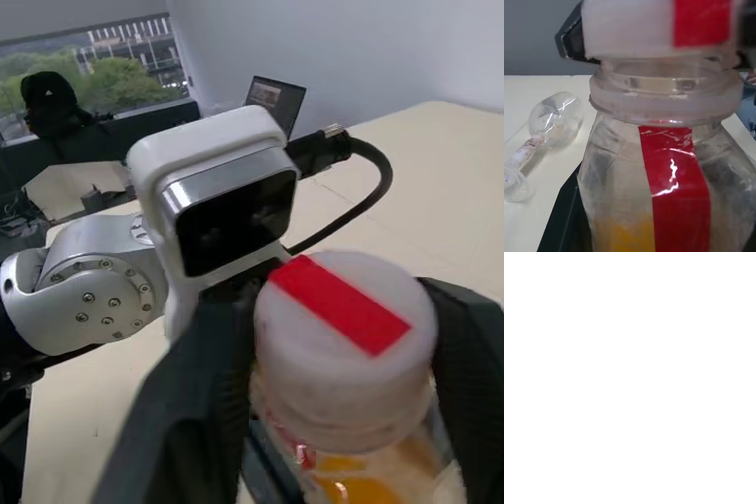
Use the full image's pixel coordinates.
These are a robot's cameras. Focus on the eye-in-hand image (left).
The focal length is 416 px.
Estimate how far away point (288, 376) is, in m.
0.08
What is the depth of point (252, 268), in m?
0.16
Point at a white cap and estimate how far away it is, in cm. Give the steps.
Position in the image: (336, 327)
Endpoints: (346, 251), (346, 451)
Span in pixels = 451 - 251 = 200 px
Real span ≈ 4.4 cm
Distance from the camera = focal length × real span / span in pixels = 416 × 4.4 / 200 = 9.2 cm
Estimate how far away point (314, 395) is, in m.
0.08
